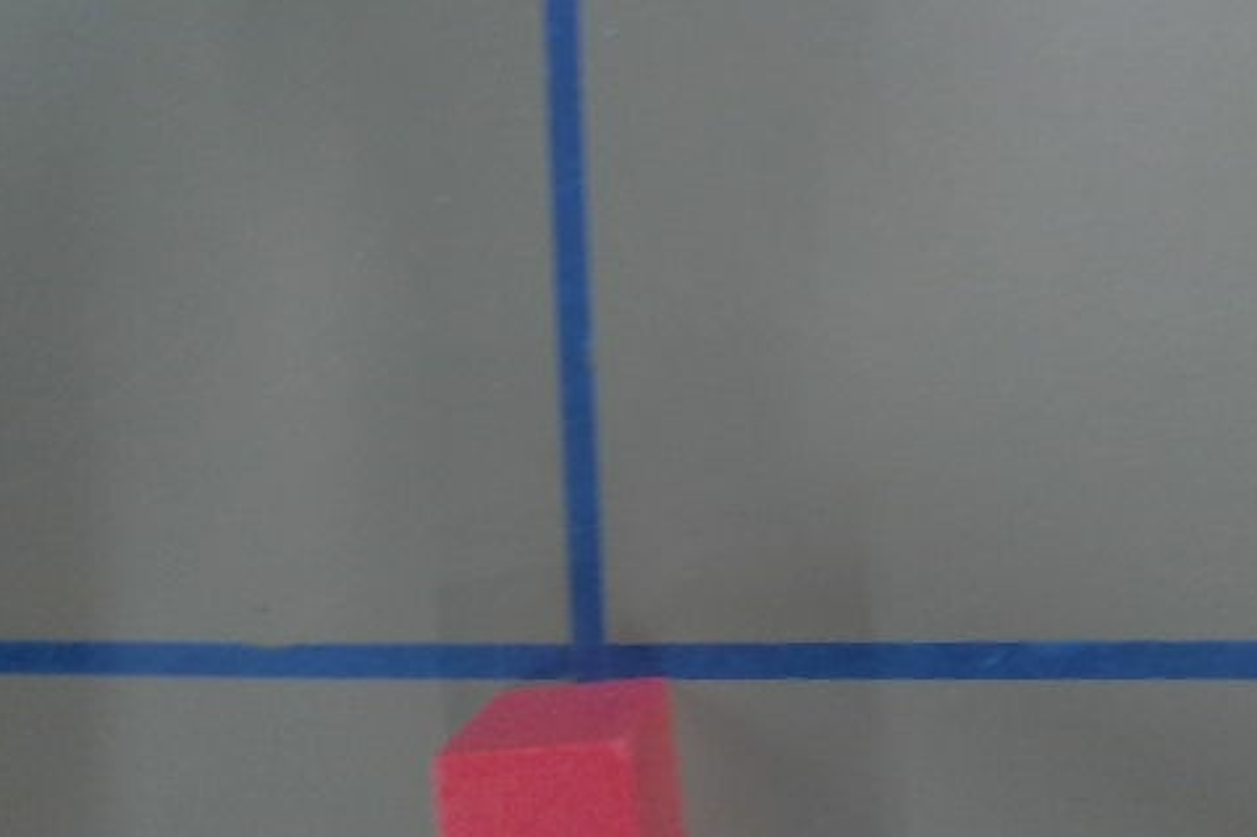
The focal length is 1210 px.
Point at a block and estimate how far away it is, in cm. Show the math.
Location: (562, 777)
Edges: (439, 817), (680, 800)
Size in the image = √((680 − 439)² + (817 − 800)²) = 242 px
Real size ≈ 6.3 cm
Depth = focal length × real size / size in the image = 1210 × 6.3 / 242 = 31.5 cm
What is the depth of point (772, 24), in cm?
32.9
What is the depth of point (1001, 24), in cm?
32.1
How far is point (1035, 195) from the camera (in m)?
0.32
